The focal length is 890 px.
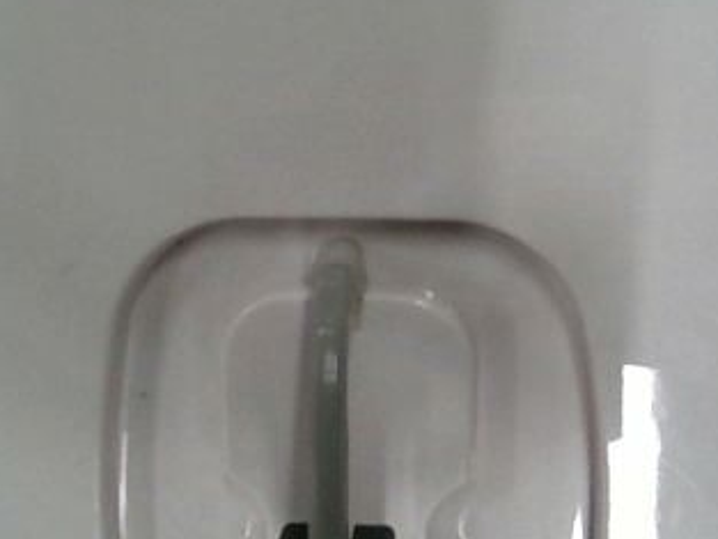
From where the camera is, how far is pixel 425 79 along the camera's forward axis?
0.16 m

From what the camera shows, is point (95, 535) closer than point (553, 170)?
No

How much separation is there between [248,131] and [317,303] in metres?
0.04

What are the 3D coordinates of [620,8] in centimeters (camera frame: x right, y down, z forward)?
(4.6, -4.6, 15.4)

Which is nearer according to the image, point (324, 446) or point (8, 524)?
point (324, 446)

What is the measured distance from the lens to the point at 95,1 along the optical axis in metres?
0.17

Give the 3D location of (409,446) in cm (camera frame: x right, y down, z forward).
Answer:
(1.0, 3.4, 17.0)

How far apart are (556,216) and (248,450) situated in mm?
75

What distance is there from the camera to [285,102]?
166 millimetres

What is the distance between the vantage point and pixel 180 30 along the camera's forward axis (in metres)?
0.17

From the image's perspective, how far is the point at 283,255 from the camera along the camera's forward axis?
0.17 meters

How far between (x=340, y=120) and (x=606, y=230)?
53 mm

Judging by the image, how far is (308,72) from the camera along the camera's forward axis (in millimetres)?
164

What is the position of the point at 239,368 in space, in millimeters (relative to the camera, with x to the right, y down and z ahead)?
(-23, 19, 174)

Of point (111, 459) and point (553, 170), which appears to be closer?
point (553, 170)

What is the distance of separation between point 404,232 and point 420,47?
0.112 feet

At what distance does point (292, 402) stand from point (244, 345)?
14mm

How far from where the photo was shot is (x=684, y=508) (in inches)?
6.53

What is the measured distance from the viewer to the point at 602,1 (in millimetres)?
154

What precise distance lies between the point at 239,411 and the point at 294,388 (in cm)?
1.3

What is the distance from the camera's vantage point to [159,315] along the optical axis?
0.18m
